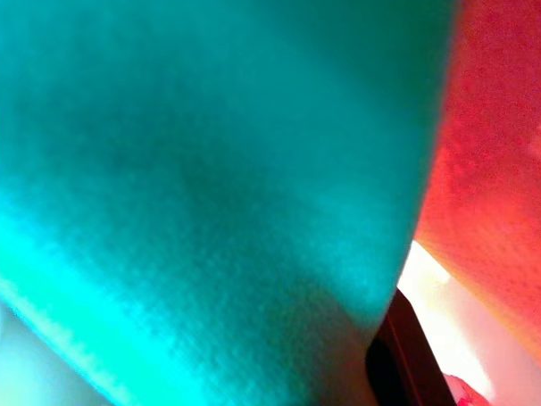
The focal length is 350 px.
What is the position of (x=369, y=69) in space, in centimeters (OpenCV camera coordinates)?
(1.8, -2.5, 6.5)

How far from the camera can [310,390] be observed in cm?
5.4

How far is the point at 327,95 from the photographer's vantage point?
0.178ft

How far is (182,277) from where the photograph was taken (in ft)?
0.156

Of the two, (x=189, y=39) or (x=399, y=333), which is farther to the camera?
(x=399, y=333)

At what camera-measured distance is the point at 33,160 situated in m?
0.050

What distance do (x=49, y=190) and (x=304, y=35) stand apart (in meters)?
0.042

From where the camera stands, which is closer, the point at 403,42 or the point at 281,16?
the point at 281,16

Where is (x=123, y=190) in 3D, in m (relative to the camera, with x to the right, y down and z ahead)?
(-0.018, -0.002, 0.044)

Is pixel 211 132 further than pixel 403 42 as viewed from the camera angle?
No

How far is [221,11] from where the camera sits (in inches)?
1.72

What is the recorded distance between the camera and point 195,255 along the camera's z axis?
0.157 feet

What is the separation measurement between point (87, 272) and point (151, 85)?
2.7 centimetres

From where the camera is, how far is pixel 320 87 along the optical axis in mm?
53

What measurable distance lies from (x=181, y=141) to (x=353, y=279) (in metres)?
0.039

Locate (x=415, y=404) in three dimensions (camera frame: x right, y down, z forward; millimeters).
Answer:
(26, 37, 63)

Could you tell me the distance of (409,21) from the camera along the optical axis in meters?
0.065

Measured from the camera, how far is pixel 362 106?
0.208ft

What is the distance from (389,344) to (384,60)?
0.054 meters
